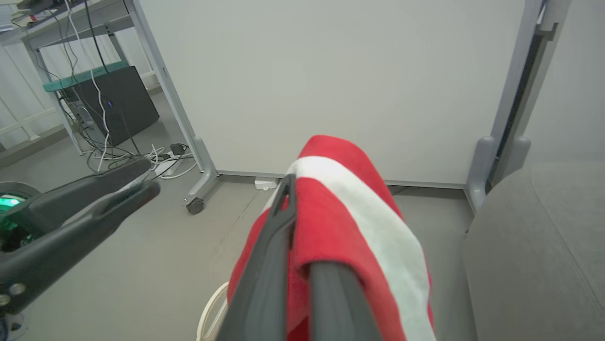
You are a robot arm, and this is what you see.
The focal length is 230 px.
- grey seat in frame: Yes.
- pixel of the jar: Jar not found.
